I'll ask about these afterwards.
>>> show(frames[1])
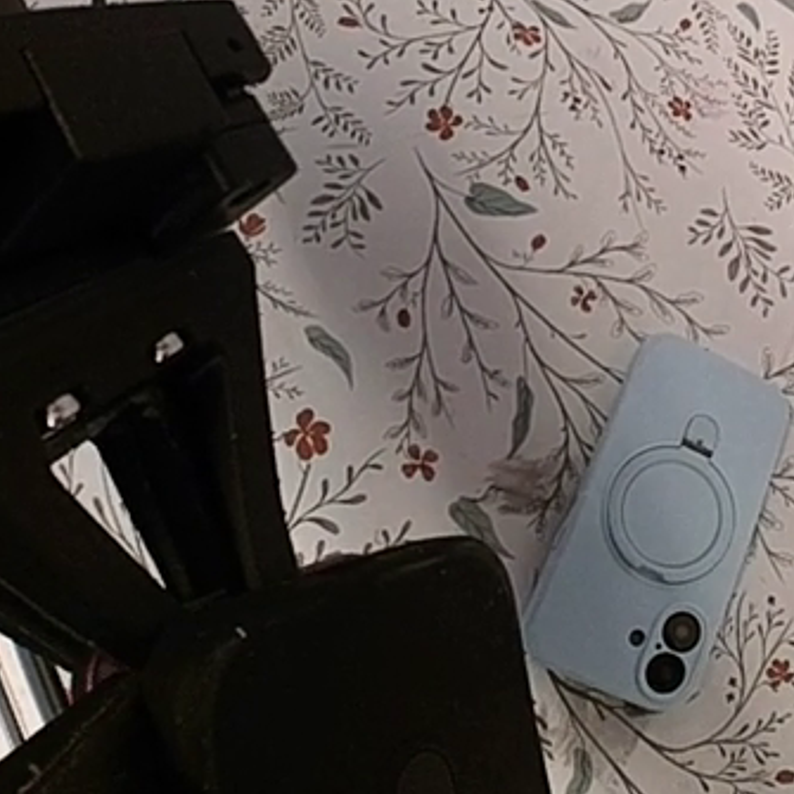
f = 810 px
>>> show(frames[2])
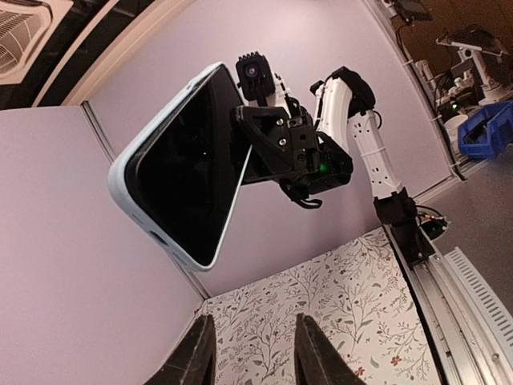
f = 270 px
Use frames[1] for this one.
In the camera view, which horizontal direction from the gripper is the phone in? Right.
